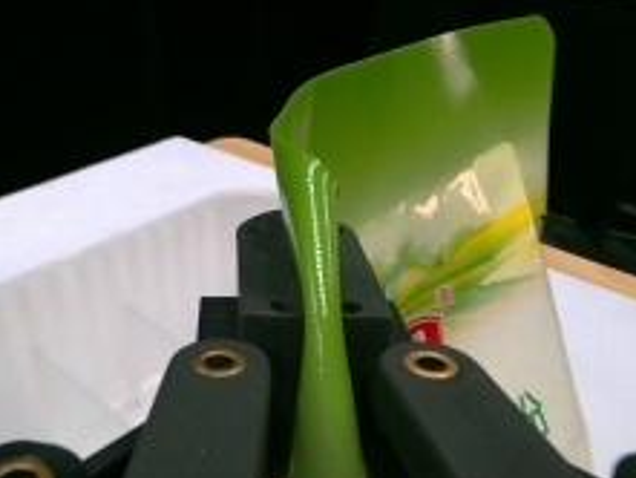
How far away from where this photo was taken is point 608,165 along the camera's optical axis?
1615mm

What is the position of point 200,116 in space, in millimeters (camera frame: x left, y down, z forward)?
(273, -281, 1415)

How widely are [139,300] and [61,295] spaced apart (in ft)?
0.143

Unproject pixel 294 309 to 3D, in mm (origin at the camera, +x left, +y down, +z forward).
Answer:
(3, 9, 83)

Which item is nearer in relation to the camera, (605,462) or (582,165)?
(605,462)

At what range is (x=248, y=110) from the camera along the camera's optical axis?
1.530 m

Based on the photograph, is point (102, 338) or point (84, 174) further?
point (84, 174)

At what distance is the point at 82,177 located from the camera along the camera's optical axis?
54.1cm

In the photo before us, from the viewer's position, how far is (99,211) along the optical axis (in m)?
0.486

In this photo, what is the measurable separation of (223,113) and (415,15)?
48.1cm

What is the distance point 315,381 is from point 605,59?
167.3 cm

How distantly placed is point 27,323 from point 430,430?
0.761 ft

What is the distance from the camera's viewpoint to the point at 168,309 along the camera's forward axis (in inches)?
12.35

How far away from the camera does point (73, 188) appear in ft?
1.697

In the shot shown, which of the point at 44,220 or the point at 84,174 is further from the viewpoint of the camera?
the point at 84,174

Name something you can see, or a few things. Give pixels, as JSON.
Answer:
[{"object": "pouch", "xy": [433, 228]}]

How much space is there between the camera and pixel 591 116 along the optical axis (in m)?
1.613

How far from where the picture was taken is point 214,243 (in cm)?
32.9
